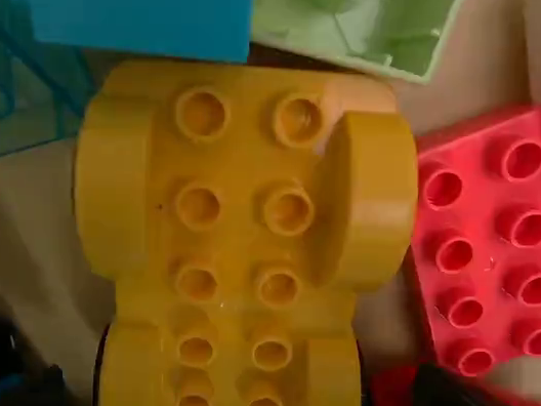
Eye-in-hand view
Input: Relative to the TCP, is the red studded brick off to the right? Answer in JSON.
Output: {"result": true}
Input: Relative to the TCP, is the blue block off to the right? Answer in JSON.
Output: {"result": false}
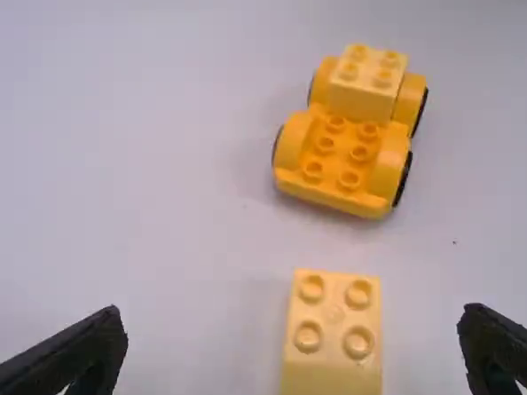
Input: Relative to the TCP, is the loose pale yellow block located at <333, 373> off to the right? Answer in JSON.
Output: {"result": true}
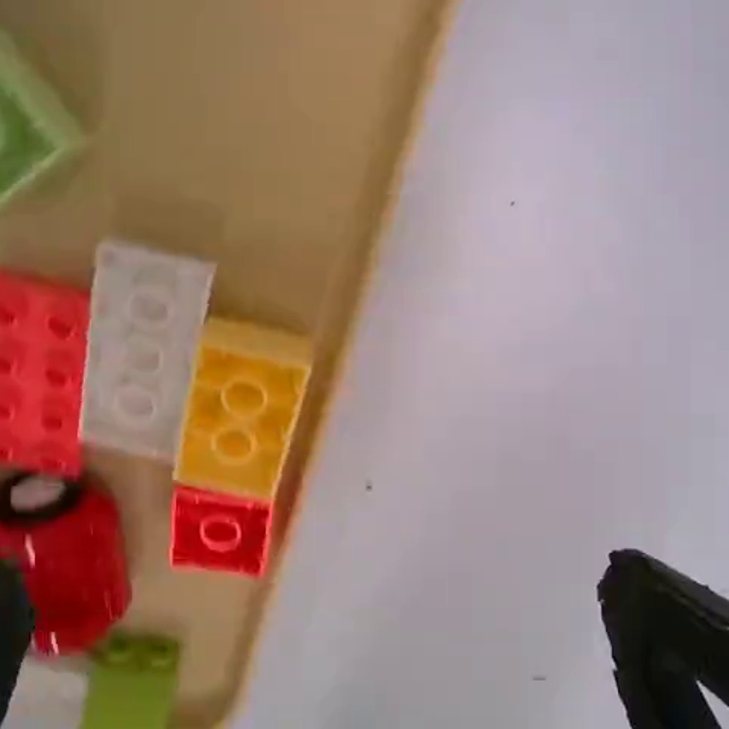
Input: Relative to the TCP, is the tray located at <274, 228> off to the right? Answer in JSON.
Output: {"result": false}
